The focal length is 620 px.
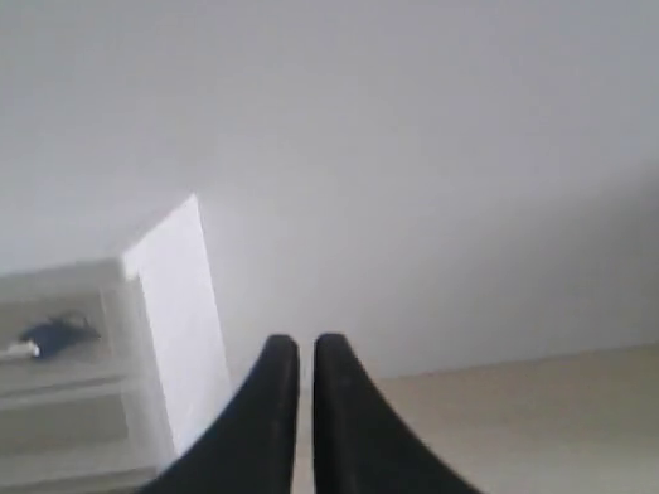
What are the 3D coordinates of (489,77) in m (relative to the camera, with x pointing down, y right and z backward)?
(-0.169, 0.159, -0.615)

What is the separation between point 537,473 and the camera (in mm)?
514

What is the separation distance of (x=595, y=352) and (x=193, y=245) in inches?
17.68

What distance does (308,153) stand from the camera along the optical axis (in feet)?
2.09

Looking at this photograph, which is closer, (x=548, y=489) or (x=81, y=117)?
(x=548, y=489)

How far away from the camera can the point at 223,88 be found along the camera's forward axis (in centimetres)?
61.8

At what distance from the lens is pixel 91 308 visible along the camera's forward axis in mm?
455

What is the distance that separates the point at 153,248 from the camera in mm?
483

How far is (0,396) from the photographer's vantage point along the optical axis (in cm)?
47.1

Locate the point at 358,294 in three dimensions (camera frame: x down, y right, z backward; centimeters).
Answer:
(5.1, 3.1, -68.0)

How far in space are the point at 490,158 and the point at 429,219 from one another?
3.50 inches

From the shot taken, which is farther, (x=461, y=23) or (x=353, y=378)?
(x=461, y=23)

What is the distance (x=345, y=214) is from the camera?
65.4 cm

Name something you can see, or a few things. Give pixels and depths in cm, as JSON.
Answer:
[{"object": "drawer", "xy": [20, 350], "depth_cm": 46.7}, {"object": "keys", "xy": [49, 337], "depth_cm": 46.5}]

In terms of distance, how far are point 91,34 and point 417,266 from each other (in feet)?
1.34

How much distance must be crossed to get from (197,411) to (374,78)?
1.166ft

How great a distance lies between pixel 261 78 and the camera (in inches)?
24.22
